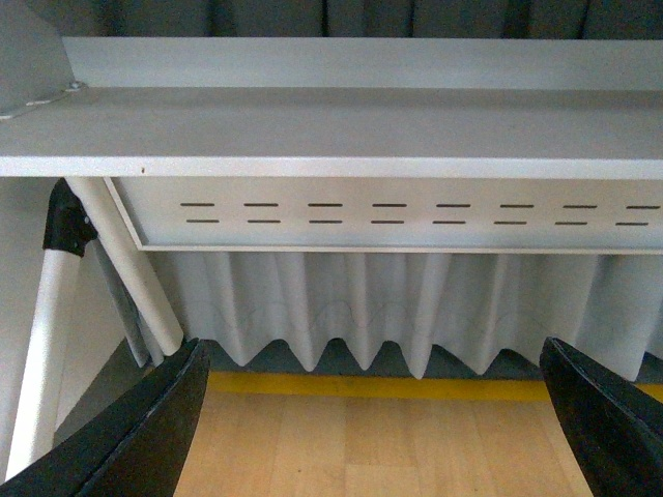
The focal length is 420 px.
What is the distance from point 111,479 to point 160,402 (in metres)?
0.015

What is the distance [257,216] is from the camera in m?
0.549

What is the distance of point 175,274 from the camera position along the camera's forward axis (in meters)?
0.720

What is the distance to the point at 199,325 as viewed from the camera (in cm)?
77.1

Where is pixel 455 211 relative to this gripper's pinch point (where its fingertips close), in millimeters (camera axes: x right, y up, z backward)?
(156, 78, -446)

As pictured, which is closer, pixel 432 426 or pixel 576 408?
pixel 576 408

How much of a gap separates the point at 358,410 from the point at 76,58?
71.0 centimetres

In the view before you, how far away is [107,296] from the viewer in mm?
686

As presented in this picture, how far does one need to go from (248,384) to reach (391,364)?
0.287m

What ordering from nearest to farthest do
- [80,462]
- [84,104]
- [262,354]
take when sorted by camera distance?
[80,462] → [84,104] → [262,354]

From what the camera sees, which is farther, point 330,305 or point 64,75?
point 330,305

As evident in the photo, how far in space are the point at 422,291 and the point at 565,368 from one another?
2.009 ft

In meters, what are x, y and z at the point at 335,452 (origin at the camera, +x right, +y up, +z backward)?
(0.007, -0.334, -0.692)

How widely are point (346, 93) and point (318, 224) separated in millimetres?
175

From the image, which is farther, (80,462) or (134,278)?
(134,278)

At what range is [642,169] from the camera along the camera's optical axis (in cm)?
36.1

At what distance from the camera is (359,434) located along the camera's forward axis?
0.722 m

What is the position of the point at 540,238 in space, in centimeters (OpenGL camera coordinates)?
(30.1, 2.3, -59.2)

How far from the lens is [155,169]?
36.0 cm

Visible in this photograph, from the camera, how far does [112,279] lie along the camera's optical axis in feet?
2.203

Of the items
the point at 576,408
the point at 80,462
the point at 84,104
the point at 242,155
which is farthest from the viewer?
the point at 84,104

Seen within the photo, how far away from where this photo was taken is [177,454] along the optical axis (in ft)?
0.277

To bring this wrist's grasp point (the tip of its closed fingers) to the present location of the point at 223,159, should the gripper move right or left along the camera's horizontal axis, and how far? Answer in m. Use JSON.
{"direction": "left", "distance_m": 0.102}

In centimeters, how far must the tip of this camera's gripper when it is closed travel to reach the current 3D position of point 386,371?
74.6

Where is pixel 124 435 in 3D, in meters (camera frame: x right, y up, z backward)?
(-0.034, -0.030, -0.068)

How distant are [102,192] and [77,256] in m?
0.092

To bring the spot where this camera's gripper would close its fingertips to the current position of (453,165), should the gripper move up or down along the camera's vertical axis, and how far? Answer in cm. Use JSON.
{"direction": "up", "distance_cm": 10.1}
